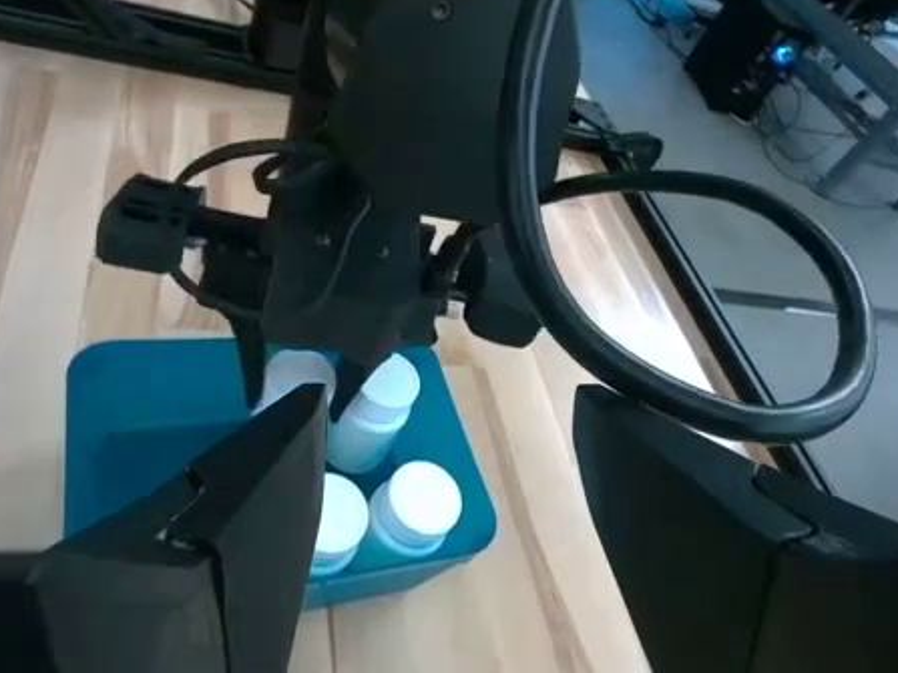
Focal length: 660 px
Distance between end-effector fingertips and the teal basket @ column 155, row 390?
About 26.3 centimetres straight-line.
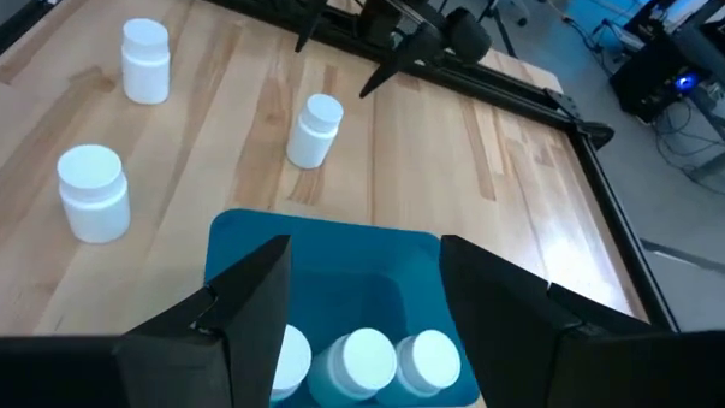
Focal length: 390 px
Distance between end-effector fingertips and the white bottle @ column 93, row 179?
About 21.5 centimetres straight-line.
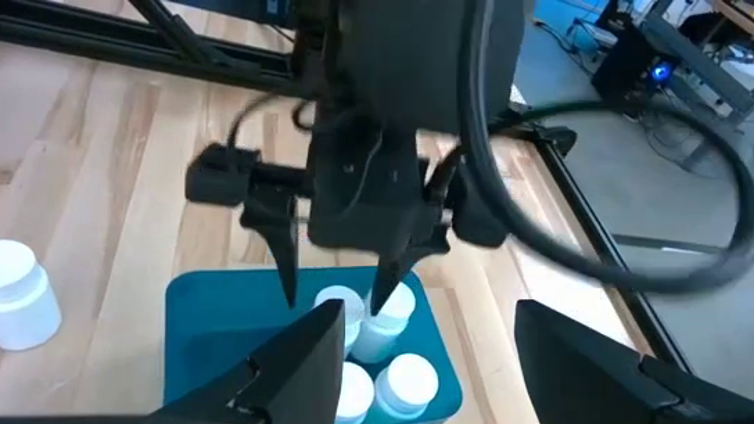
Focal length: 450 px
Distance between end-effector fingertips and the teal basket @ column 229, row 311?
About 26.9 centimetres straight-line.
